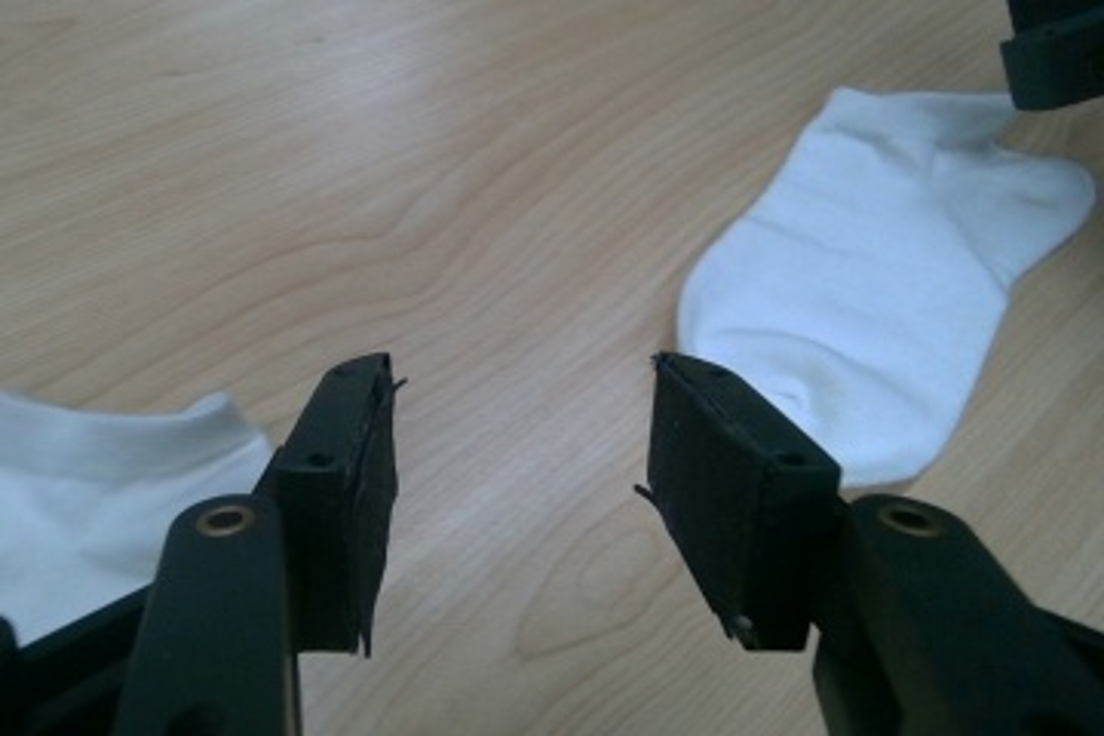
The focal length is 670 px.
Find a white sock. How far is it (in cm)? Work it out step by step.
Pixel: (844, 299)
Endpoints: (781, 174), (989, 341)
Apparent size = √((989 − 781)² + (341 − 174)²) = 267 px
Physical size ≈ 8.1 cm
Distance = focal length × physical size ÷ apparent size = 670 × 8.1 ÷ 267 = 20.3 cm
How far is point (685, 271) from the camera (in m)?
0.208
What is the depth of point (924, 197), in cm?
22.5
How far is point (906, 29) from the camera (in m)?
0.280
